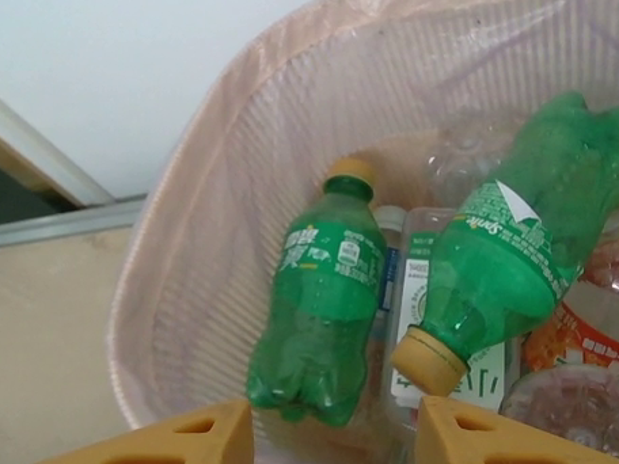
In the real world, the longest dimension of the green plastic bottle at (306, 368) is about 16.0 cm.
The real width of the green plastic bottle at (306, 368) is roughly 5.8 cm.
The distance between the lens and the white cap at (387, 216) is 37.0 cm.
